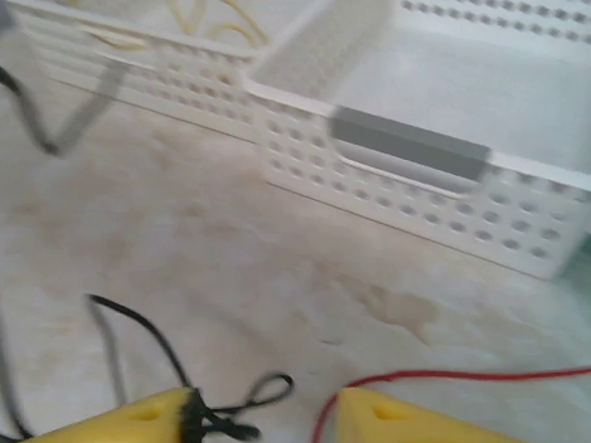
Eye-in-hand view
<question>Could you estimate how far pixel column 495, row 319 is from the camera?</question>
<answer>roughly 271 millimeters</answer>
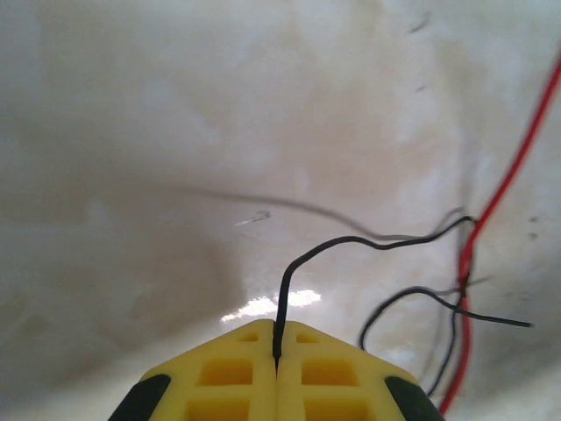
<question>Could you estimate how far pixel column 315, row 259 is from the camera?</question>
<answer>roughly 116 millimeters</answer>
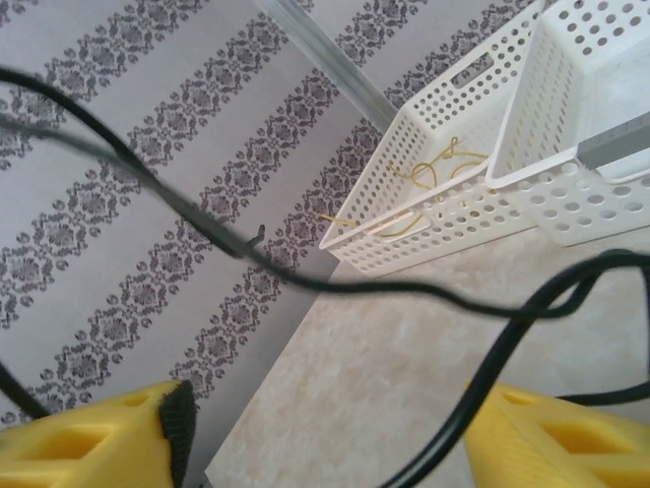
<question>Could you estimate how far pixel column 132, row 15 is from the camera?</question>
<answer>roughly 614 millimeters</answer>
